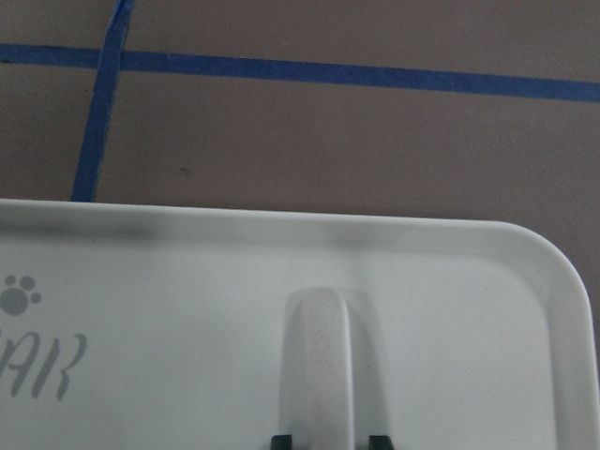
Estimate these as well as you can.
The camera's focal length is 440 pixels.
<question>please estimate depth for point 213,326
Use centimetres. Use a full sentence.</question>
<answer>Along the camera's viewing axis, point 213,326 is 16.6 cm out.</answer>
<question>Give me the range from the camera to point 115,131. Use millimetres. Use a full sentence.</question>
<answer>The estimated depth of point 115,131 from the camera is 188 mm.</answer>
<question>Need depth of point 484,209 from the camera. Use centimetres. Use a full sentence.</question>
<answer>The distance from the camera to point 484,209 is 18.0 cm.</answer>
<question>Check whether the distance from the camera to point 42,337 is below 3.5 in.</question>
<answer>No.</answer>
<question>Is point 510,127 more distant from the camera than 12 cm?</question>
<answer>Yes.</answer>
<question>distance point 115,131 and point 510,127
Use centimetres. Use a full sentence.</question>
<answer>The Euclidean distance from point 115,131 to point 510,127 measures 17.1 cm.</answer>
